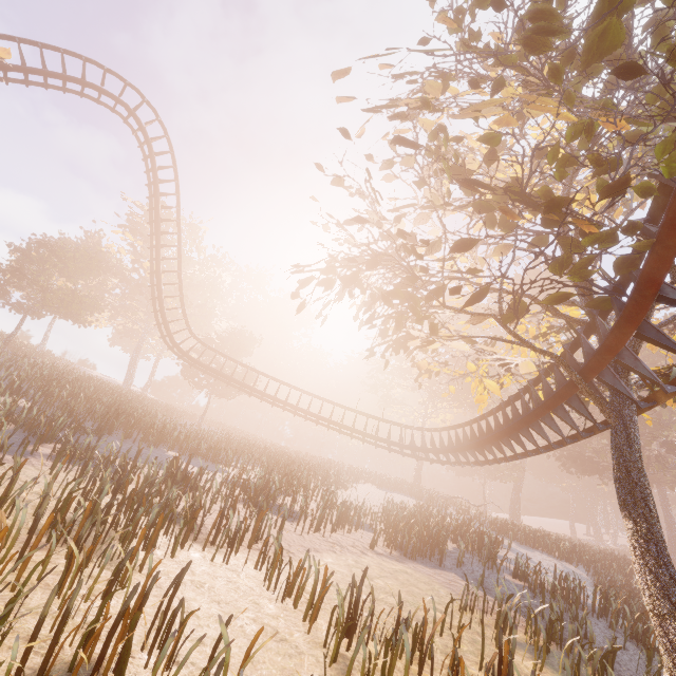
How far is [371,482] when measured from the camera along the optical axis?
123ft

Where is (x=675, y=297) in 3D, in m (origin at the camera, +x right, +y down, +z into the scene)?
(5.80, -0.70, 5.81)

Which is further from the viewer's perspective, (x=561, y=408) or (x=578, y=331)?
(x=561, y=408)

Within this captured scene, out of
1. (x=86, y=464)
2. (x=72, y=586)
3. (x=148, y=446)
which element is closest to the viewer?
(x=72, y=586)

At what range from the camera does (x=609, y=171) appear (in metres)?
5.44

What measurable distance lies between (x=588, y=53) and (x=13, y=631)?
38.1 feet

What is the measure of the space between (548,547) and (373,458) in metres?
41.6

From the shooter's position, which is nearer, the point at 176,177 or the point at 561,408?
the point at 561,408

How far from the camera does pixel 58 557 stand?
6148 millimetres

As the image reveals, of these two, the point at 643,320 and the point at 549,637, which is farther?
the point at 549,637

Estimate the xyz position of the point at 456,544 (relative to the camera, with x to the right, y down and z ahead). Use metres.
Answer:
(6.25, 10.85, 17.77)

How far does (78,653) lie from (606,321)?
39.9 ft

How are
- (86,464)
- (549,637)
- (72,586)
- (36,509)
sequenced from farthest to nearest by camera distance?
(86,464) → (549,637) → (36,509) → (72,586)

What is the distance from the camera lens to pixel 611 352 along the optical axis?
23.2ft

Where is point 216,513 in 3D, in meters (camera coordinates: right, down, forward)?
(-3.95, 5.70, 10.95)

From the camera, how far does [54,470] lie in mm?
10070

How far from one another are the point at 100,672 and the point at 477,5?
1341 centimetres

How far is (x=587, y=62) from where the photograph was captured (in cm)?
541

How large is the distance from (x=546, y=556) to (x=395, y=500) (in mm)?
11425

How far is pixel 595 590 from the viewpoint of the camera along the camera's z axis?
1355 cm

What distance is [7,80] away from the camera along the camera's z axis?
1927 centimetres

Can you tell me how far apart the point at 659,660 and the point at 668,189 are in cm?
1177

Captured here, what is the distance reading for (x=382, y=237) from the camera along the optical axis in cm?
984
